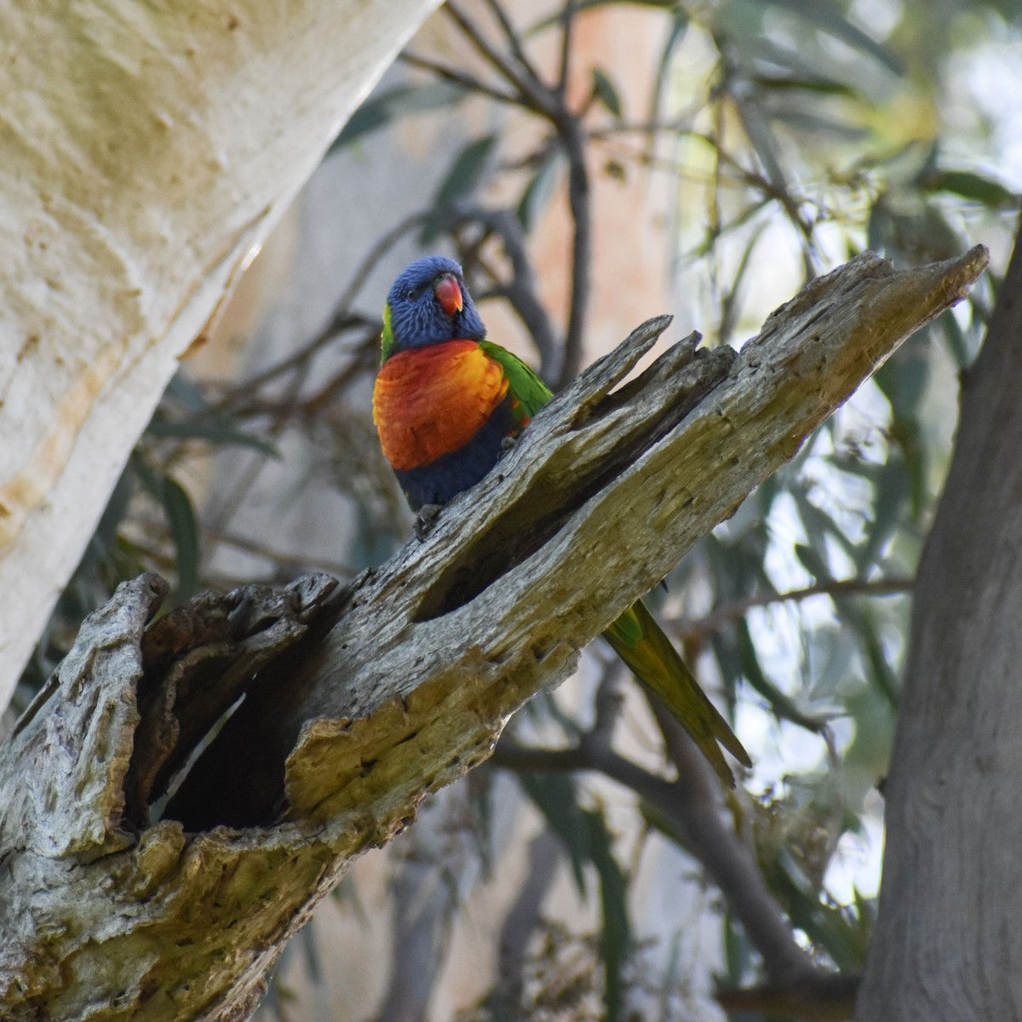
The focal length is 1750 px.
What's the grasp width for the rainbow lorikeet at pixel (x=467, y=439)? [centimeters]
Something like 7.6 centimeters.

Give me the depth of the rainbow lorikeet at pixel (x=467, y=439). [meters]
0.753 meters, roughly.

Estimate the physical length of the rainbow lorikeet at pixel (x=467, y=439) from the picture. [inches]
Probably 10.2 inches.

